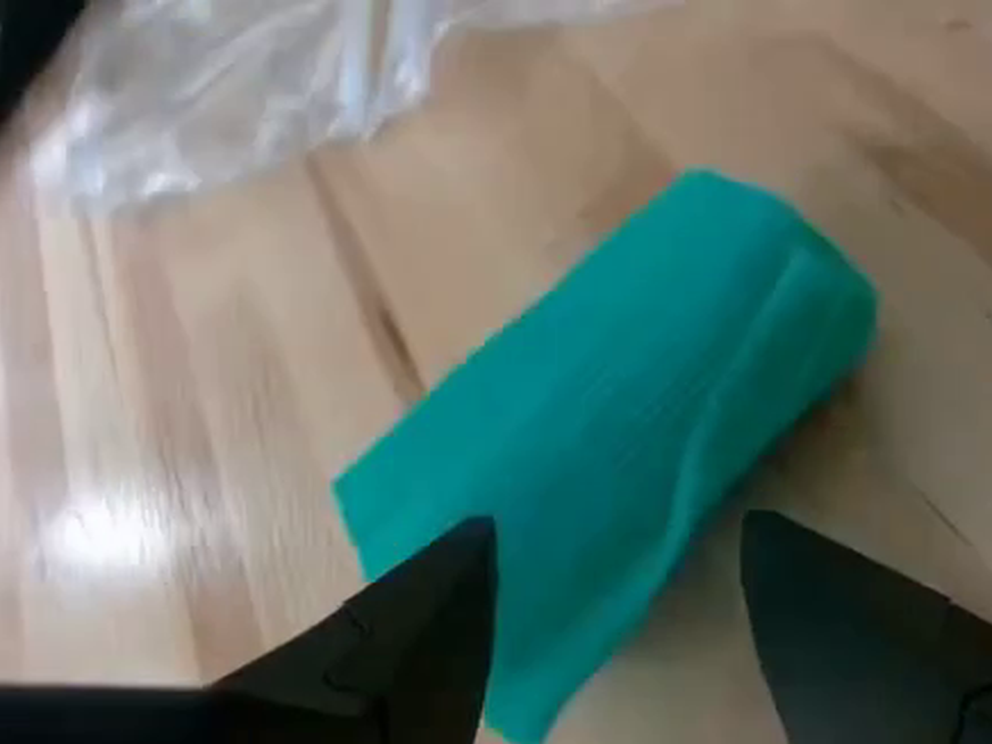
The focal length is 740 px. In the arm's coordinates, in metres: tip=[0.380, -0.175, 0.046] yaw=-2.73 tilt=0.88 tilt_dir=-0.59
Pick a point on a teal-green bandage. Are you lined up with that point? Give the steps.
Teal-green bandage: pixel (588, 435)
Going straight down, the gripper lands at: (692, 569)
Gap right in the image ≈ -0.013 m
Gap up in the image ≈ 0.024 m
Image right, in the arm's axes = (cos(yaw), sin(yaw)) = (cos(-2.73), sin(-2.73)) = (-0.916, -0.400)
Image up, in the arm's axes = (-sin(yaw), cos(yaw)) = (0.400, -0.916)
Move = gap right × image right + gap up × image up = -0.013 × (-0.916, -0.400) + 0.024 × (0.400, -0.916) = (0.022, -0.017) m
Goal = tip + move = (0.380, -0.175) + (0.022, -0.017) = (0.402, -0.192) m
Length of the move = √(0.022² + (-0.017)²) = 0.028 m
Lined up (within 0.02 m)? 0.028 ≥ 0.02, so no
